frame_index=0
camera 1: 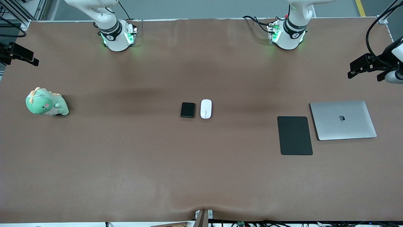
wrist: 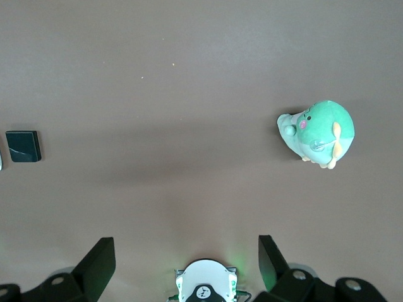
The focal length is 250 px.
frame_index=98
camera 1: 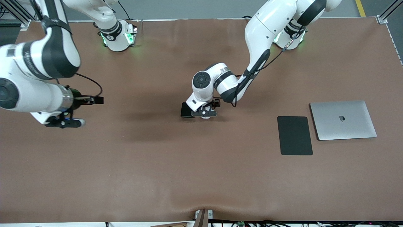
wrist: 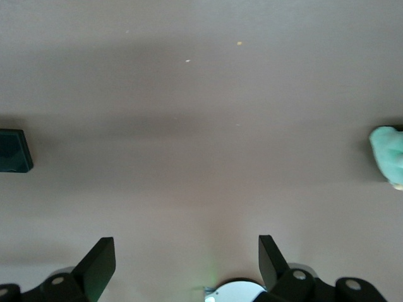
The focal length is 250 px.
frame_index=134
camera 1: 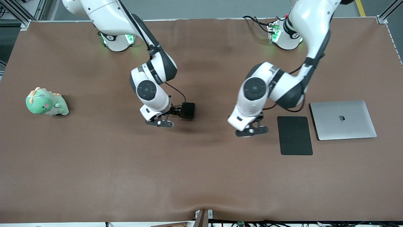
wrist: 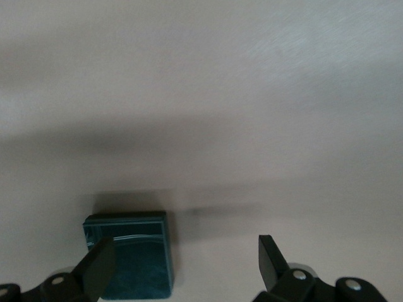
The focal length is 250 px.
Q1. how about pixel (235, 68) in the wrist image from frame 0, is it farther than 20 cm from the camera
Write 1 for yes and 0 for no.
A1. 1

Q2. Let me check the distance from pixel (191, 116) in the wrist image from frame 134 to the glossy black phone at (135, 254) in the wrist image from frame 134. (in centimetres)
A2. 13.2 cm

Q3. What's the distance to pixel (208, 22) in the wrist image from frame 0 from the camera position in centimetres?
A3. 55.8 cm

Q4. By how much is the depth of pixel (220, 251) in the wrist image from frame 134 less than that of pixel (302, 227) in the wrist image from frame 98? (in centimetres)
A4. 31.7 cm

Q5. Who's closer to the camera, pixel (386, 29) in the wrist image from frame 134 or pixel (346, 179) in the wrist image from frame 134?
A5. Pixel (386, 29) in the wrist image from frame 134

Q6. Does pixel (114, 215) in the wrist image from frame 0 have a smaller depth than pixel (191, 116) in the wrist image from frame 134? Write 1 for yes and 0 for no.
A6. 0

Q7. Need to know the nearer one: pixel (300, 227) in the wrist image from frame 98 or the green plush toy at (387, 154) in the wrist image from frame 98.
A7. The green plush toy at (387, 154) in the wrist image from frame 98

